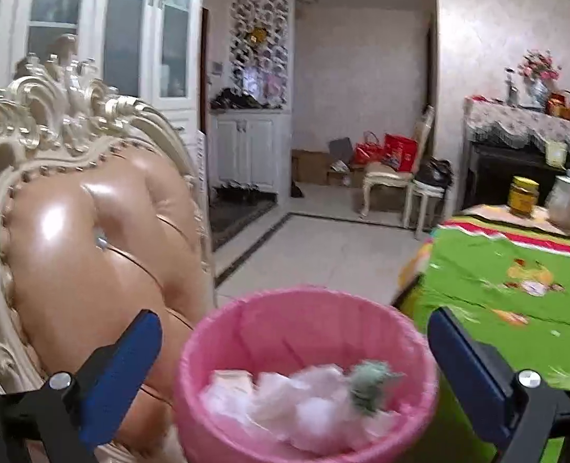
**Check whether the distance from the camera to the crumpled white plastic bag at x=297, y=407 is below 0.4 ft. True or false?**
false

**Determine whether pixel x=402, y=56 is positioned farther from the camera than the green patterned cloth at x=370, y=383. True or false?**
true

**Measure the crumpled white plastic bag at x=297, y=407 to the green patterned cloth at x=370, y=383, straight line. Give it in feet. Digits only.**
0.2

